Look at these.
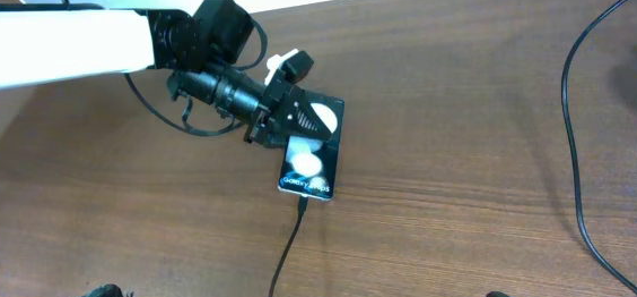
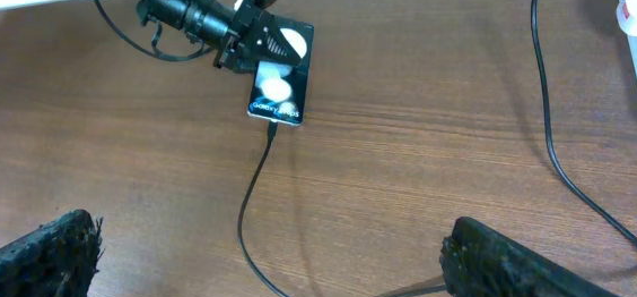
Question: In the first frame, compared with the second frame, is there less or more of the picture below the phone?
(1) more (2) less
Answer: 2

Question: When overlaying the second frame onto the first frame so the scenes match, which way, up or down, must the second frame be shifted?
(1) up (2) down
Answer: 2

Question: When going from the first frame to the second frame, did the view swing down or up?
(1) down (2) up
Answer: 1

